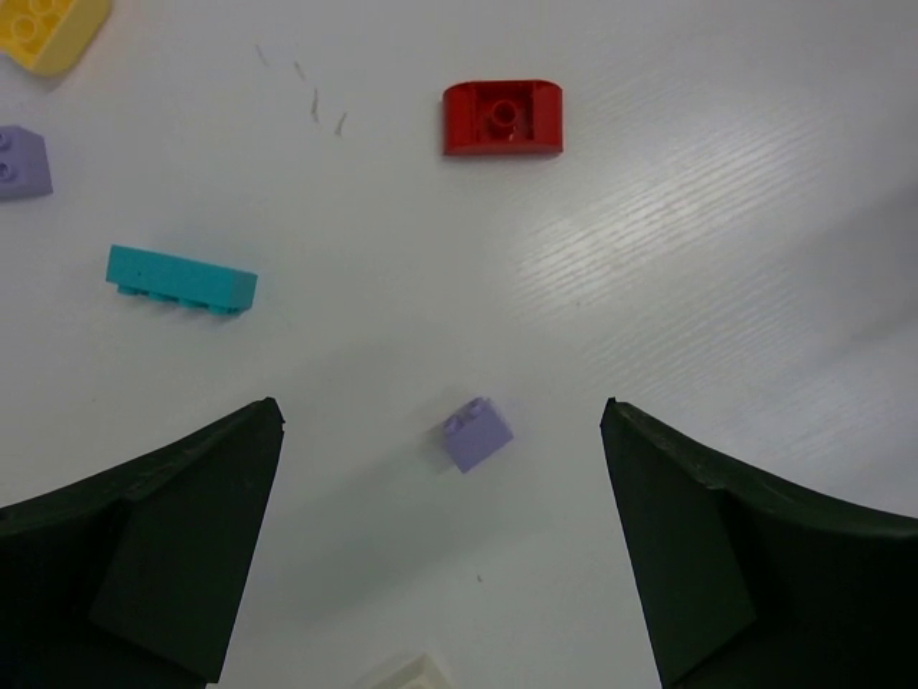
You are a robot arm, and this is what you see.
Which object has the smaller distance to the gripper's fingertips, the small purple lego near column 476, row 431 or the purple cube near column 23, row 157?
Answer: The small purple lego.
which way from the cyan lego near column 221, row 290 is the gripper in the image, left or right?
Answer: Right.
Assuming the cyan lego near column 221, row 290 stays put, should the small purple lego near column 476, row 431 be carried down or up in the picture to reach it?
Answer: Up.
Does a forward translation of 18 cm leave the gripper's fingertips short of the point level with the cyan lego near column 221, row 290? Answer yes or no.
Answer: No.
